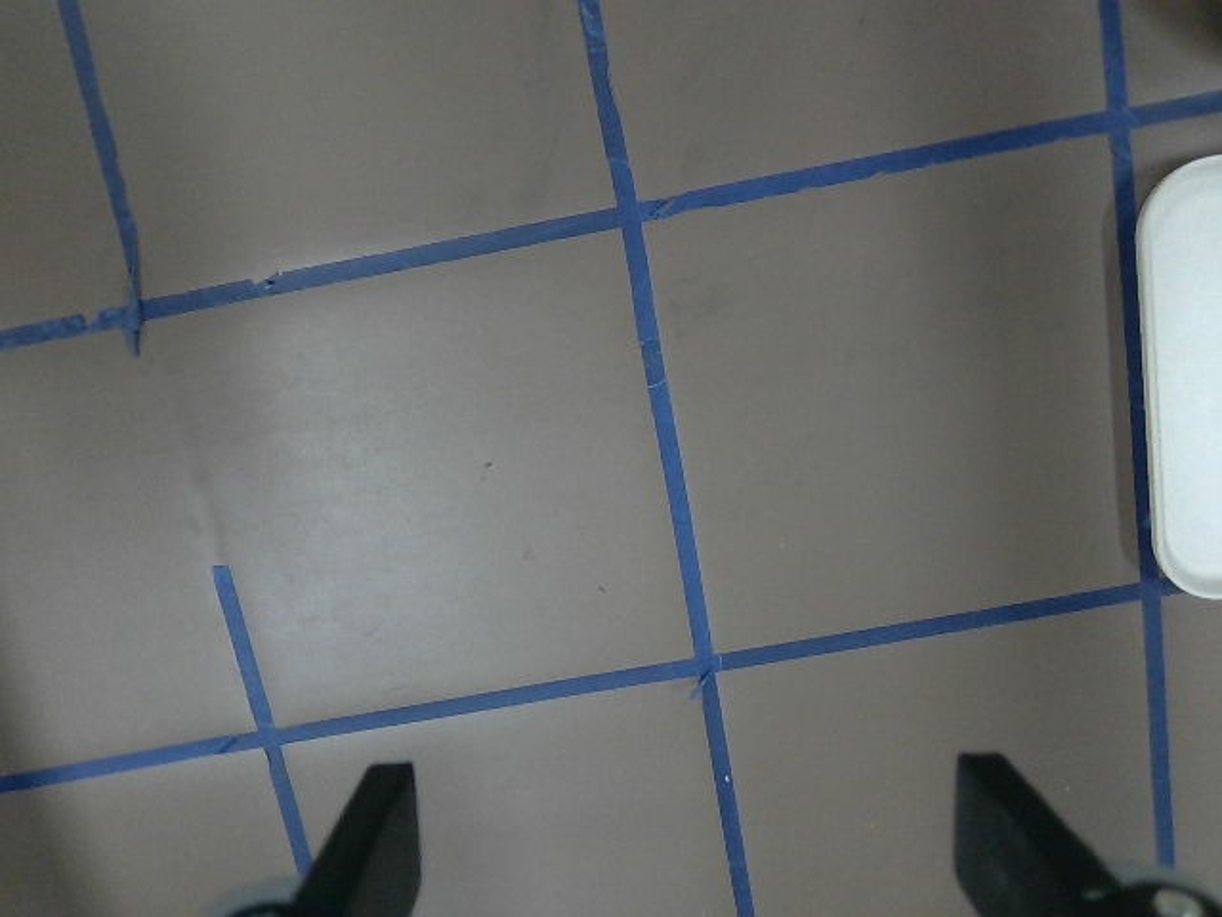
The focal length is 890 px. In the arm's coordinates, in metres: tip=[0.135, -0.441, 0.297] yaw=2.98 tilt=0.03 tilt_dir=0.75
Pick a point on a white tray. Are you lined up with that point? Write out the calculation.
White tray: at (1180, 214)
Going straight down, the gripper lands at: (651, 489)
Error right in the image ≈ 0.259 m
Error up in the image ≈ 0.132 m
Image right, in the arm's axes = (cos(yaw), sin(yaw)) = (cos(2.98), sin(2.98)) = (-0.987, 0.161)
Image up, in the arm's axes = (-sin(yaw), cos(yaw)) = (-0.161, -0.987)
Move = error right × image right + error up × image up = 0.259 × (-0.987, 0.161) + 0.132 × (-0.161, -0.987) = (-0.277, -0.089) m
Target = tip + move = (0.135, -0.441) + (-0.277, -0.089) = (-0.142, -0.530) m
Length of the move = √((-0.277)² + (-0.089)²) = 0.291 m
Lined up (within 0.02 m)? 0.291 ≥ 0.02, so no
